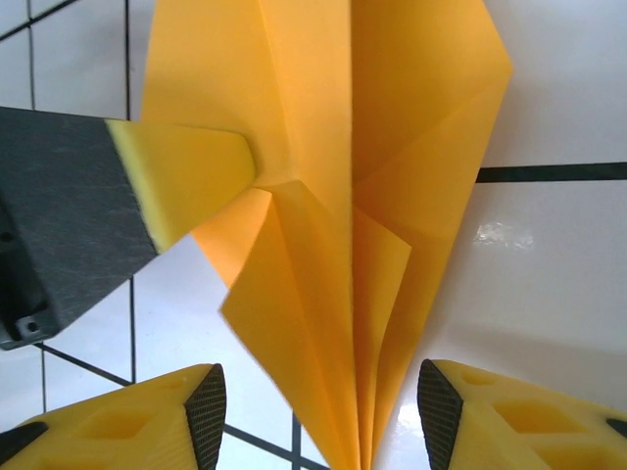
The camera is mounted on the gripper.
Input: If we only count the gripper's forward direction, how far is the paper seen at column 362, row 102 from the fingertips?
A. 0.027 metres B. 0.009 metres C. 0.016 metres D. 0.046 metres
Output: D.
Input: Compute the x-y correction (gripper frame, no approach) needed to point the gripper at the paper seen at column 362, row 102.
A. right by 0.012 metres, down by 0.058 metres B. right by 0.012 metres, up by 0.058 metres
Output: B.
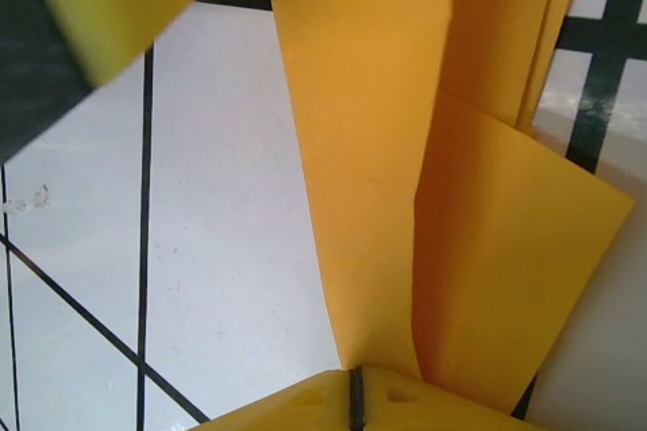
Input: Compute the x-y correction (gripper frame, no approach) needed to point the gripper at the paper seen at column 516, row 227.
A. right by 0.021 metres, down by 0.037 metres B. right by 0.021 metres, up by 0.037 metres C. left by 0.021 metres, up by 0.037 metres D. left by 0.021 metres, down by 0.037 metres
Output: B.
